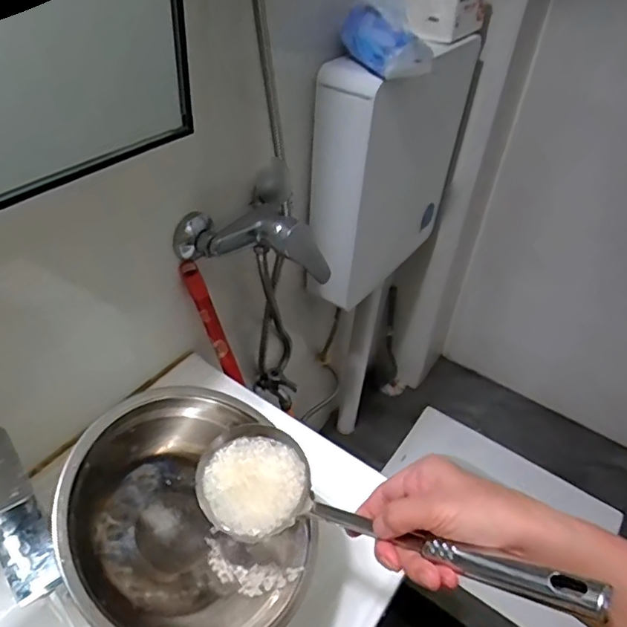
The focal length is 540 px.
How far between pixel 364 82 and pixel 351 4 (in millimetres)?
99

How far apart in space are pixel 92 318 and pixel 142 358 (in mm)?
93

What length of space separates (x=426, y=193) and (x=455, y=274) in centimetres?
39.8

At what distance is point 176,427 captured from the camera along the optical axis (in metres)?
0.487

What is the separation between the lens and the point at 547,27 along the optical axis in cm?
114.8

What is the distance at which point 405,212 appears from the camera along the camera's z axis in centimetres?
105.9

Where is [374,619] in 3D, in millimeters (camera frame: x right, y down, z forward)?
(60, 304, 532)

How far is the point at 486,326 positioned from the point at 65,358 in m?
1.309

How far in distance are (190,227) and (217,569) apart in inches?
15.27

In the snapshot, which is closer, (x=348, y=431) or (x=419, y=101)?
(x=419, y=101)

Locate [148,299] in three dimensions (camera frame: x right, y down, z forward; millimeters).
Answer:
(-244, -21, 794)

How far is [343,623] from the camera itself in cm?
53.1

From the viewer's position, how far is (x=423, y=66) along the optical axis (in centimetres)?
71.8

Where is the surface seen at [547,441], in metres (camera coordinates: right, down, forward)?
(0.645, 0.354, 1.482)

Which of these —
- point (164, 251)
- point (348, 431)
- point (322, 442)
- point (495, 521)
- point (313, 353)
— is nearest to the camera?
point (495, 521)

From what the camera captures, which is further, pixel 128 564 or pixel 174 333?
pixel 174 333

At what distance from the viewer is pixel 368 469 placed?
66.0cm

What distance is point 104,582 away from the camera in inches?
16.20

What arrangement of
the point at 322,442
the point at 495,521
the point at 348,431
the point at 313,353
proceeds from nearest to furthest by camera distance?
the point at 495,521
the point at 322,442
the point at 313,353
the point at 348,431

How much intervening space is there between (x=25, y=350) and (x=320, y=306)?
535mm

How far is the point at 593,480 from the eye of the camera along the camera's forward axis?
139.5cm

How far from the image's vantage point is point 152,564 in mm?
446

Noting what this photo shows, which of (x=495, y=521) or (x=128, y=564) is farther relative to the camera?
(x=128, y=564)
